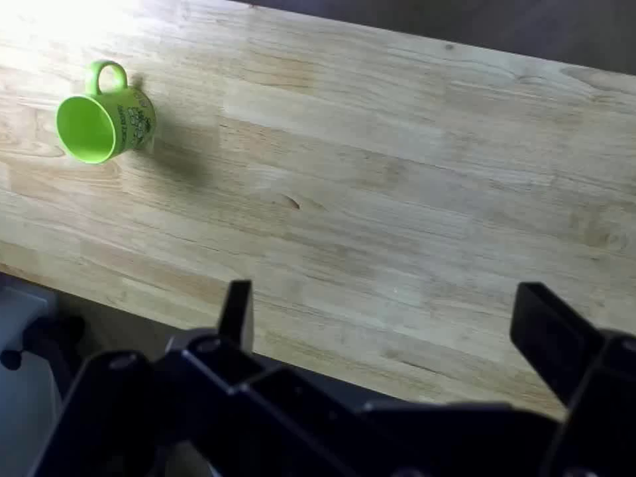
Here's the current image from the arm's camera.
**Question:** is the point at [444, 146] further away than 9 inches from cam
Yes or no?
**Answer:** yes

**Question:** Is the point at [421, 249] farther from the camera than the point at [536, 71]? Yes or no?
**Answer:** yes

**Question:** Between the point at [565, 146] and the point at [57, 203], what's the distance?
**Answer:** 28.7 inches

**Question:** Tell me the distance from the viewpoint to the point at [476, 30].
**Answer:** 44.8 inches

**Question:** What is the depth value of the point at [57, 203]?
**Answer:** 30.1 inches

